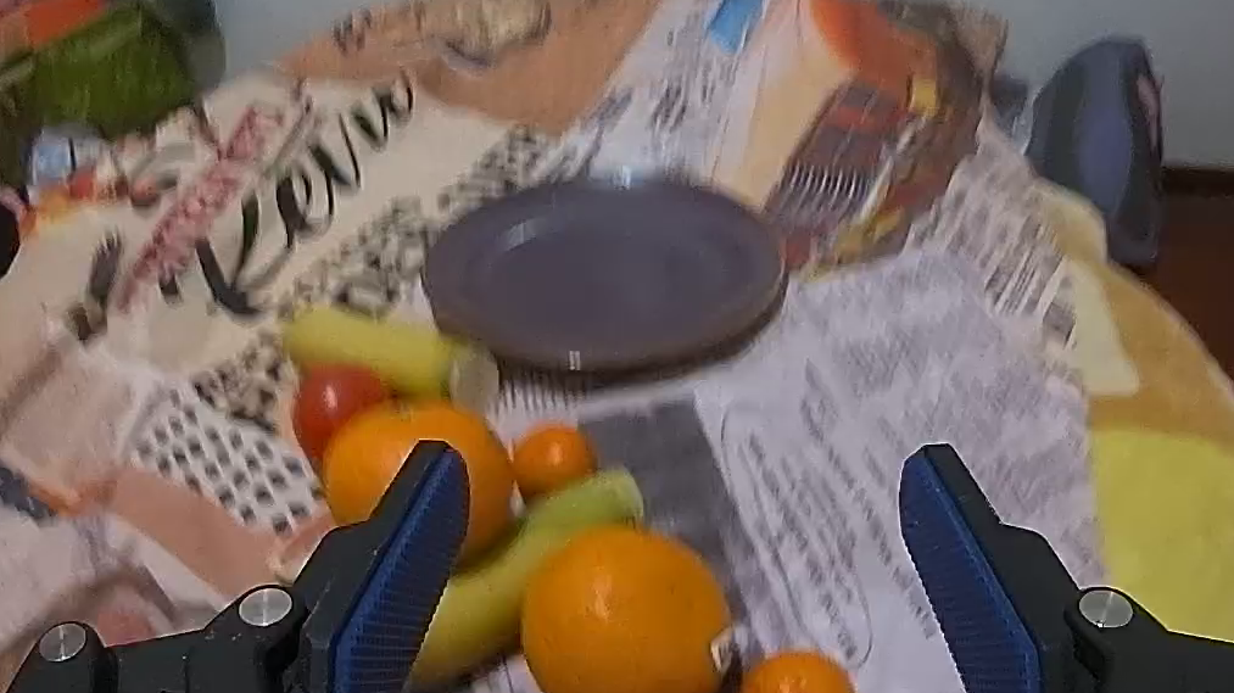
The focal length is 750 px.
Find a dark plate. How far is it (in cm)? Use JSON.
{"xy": [582, 274], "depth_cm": 41.5}
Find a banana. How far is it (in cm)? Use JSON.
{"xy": [413, 357], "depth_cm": 32.3}
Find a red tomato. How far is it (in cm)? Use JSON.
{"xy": [333, 396], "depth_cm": 28.8}
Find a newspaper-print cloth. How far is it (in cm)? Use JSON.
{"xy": [68, 440], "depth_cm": 28.9}
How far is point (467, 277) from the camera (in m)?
0.400
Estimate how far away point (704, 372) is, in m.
0.350
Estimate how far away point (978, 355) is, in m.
0.349
